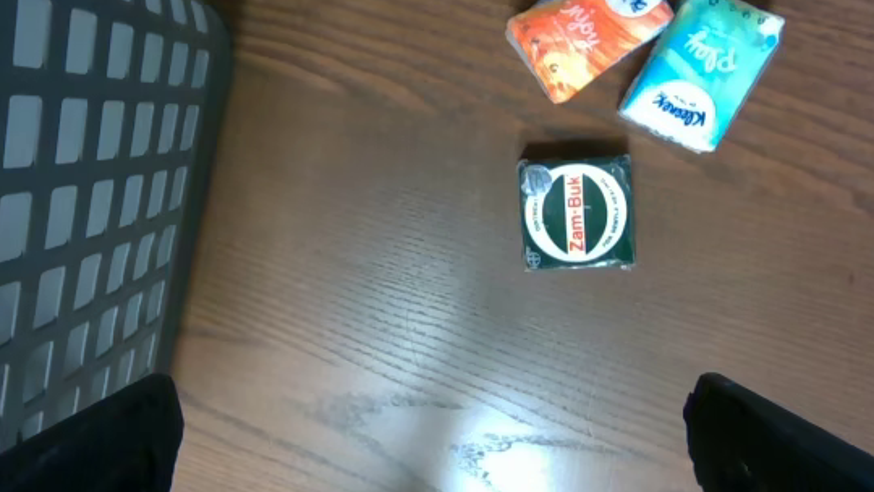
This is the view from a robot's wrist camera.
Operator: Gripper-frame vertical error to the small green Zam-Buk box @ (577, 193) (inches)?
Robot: 1.7in down
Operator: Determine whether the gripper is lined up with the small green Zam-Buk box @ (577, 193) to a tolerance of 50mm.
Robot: nope
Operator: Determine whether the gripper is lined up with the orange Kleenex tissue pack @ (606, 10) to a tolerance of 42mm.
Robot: nope
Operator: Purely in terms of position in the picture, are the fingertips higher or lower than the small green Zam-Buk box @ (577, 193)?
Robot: lower
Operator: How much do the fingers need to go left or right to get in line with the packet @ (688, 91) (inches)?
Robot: 5.3in right
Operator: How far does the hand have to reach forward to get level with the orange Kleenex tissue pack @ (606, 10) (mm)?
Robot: 220mm
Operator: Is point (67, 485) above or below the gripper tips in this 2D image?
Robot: below
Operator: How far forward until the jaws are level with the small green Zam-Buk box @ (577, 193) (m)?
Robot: 0.198m
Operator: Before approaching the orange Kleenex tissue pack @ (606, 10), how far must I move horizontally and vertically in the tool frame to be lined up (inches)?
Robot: 3.6in right, 2.0in up
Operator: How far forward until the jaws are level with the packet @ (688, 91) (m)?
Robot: 0.201m
